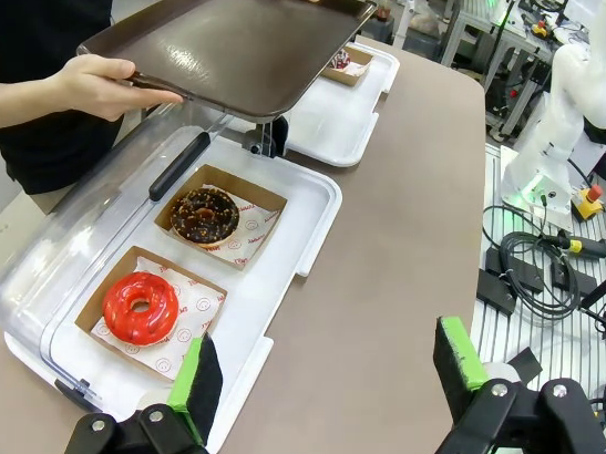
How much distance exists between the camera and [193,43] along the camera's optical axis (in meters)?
0.48

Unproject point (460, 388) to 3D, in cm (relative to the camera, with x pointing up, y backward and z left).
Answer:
(-4.5, -10.1, -4.4)

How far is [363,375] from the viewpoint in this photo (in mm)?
467

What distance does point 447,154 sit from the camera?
75.2 cm

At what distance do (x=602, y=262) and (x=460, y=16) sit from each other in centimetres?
193.7

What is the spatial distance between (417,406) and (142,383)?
330mm

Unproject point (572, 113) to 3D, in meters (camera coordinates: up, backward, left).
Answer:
(0.259, -0.760, -0.628)

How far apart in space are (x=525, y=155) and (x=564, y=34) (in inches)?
68.48

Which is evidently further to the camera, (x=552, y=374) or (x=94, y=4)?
(x=552, y=374)

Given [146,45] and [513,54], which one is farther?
[513,54]

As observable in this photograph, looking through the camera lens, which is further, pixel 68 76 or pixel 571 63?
pixel 571 63

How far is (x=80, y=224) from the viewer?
31.9 centimetres

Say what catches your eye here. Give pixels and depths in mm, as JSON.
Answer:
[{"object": "chocolate donut", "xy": [203, 215], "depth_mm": 528}, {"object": "red donut", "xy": [140, 306], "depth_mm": 442}]

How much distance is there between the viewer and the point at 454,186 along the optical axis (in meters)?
0.70

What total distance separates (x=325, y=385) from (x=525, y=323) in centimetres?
50.1

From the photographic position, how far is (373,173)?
2.245 feet

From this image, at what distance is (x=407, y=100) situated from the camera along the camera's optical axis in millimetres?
849

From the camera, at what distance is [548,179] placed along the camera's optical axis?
86.4cm
